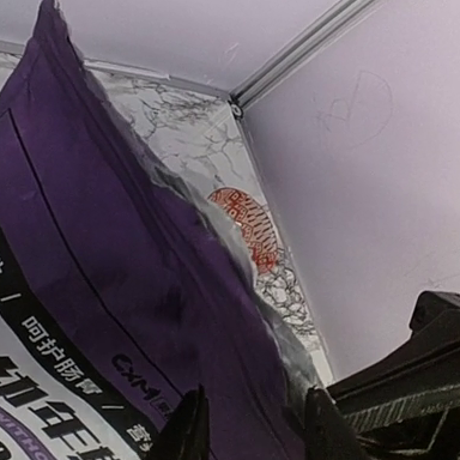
### need the TCP aimed at the bag @ (73, 290), camera frame up or down?
Up, toward the bag @ (73, 290).

### What lateral offset do the fingertips have to make up to be aligned with the bag @ (73, 290)? No need to be exact.
Estimate: 6 cm left.

### How far should the end effector advance along its axis to be level with the bag @ (73, 290)? No need to be exact.
About 3 cm, forward only.

